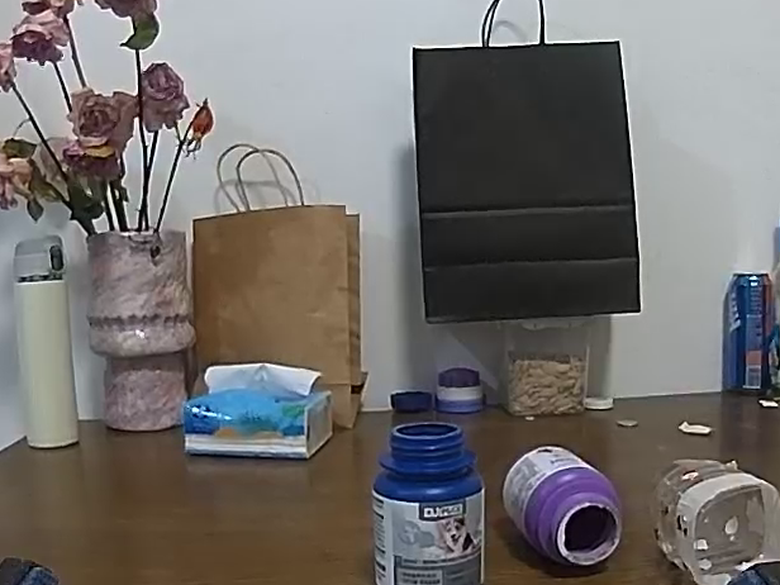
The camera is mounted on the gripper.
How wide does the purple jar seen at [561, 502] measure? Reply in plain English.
It measures about 6.0 centimetres.
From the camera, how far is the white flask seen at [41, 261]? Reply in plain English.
Looks like 79.6 centimetres.
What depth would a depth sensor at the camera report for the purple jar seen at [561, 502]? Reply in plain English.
About 45.5 centimetres from the camera.
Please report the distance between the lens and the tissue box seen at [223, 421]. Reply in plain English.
76.6 centimetres or so.
